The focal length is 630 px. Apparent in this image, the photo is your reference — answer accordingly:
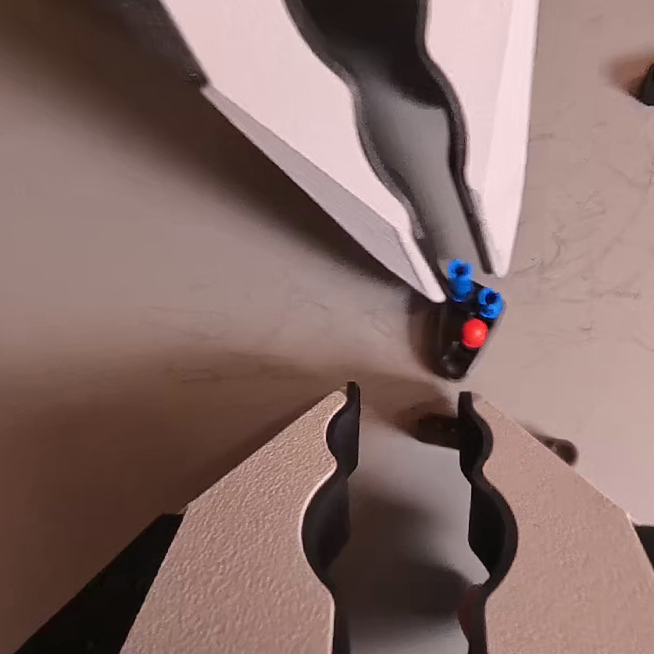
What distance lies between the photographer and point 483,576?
0.476 ft

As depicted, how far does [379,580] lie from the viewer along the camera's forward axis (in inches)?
5.93

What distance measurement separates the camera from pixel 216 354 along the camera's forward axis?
0.175 meters

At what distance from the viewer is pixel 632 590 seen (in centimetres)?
7.2

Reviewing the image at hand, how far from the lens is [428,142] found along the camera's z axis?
6.87 inches

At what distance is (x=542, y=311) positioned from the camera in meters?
0.158

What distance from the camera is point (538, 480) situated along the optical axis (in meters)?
0.096

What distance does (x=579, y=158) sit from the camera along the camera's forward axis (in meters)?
0.165
